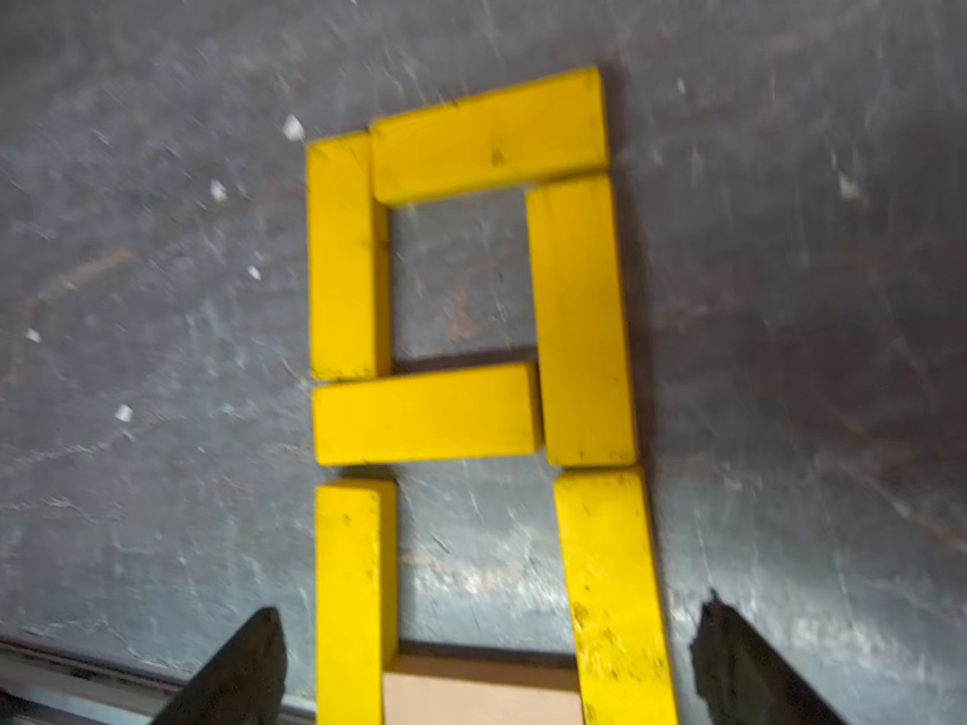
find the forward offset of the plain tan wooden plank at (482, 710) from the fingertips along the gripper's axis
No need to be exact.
About 6 cm.
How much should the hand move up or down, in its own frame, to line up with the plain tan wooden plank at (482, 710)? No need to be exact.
11 cm down.
